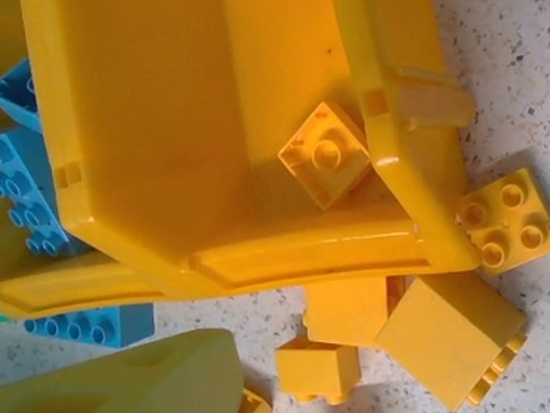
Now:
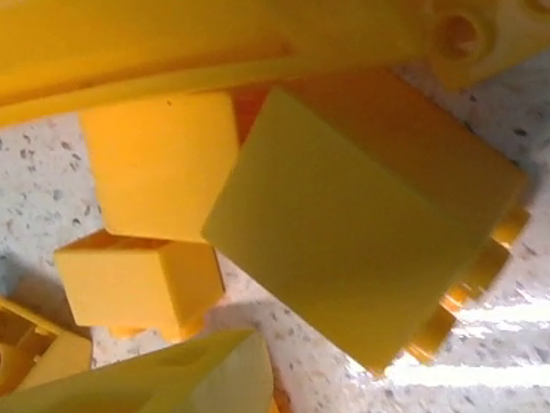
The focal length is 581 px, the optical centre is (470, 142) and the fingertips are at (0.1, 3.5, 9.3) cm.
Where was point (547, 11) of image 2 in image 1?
[532, 244]
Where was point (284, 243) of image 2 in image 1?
[414, 346]
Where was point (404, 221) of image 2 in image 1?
[469, 337]
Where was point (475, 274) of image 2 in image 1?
[499, 362]
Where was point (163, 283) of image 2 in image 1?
[336, 368]
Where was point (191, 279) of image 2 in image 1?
[347, 368]
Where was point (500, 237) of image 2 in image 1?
[512, 346]
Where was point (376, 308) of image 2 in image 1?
[454, 377]
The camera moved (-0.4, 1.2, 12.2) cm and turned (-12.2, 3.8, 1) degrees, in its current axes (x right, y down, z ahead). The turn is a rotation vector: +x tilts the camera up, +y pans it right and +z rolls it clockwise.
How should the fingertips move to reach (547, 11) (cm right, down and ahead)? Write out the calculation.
Same point in image 1: (532, 244)
Lens distortion: small
Without the rotation = (532, 244) rotated by (12.2, -3.8, -1) degrees = (493, 118)
Parallax in y = 118 - 11 = 107 px
Pixels from centre = 118 - 142 = -24 px
Depth = (focal length * move down - pixels from centre * move ahead) / parallax = (581 * 1.2 - (-24) * 12.2) / 107 = (697.2 - (-292.8)) / 107 = 990 / 107 = 9.3 cm
Right of the camera = (x - centre x) * depth / focal length = (547 - 470) * 9.3 / 581 = 1.2 cm
Down from the camera = (y - centre y) * depth / focal length = (11 - 142) * 9.3 / 581 = -2.1 cm
Offset = (right, down, depth) - fingertips = (1.2, -2.1, 9.3) - (0.1, 3.5, 9.3) = (1.1, -5.6, 0.0) cm
Between the fingers? no
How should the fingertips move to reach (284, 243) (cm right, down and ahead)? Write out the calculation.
Same point in image 1: (414, 346)
Lens distortion: small
Without the rotation = (414, 346) rotated by (12.2, -3.8, -1) degrees = (381, 217)
Parallax in x = 381 - 284 = 97 px
Pixels from centre = 381 - 470 = -89 px
Depth = (focal length * move right - pixels from centre * move ahead) / parallax = (581 * (-0.4) - (-89) * 12.2) / 97 = (-232.4 - (-1085.8)) / 97 = 853.4 / 97 = 8.8 cm
Right of the camera = (x - centre x) * depth / focal length = (284 - 470) * 8.8 / 581 = -2.8 cm
Down from the camera = (y - centre y) * depth / focal length = (243 - 142) * 8.8 / 581 = 1.5 cm
Offset = (right, down, depth) - fingertips = (-2.8, 1.5, 8.8) - (0.1, 3.5, 9.3) = (-2.9, -2.0, -0.5) cm
Between the fingers? no
